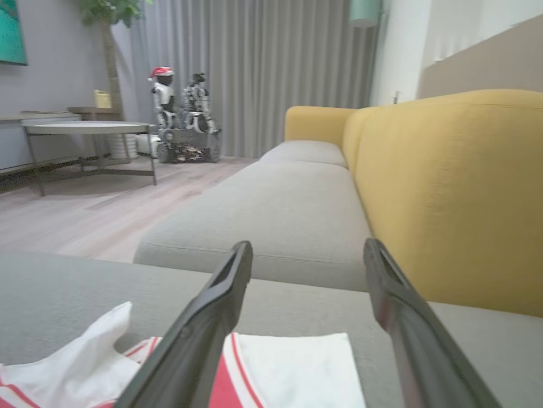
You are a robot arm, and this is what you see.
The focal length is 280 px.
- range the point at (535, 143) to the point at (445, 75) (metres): 1.03
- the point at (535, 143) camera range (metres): 0.38
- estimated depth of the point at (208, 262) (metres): 0.59
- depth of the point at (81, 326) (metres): 0.32
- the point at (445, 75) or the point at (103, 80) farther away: point at (103, 80)
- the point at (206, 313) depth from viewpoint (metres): 0.08
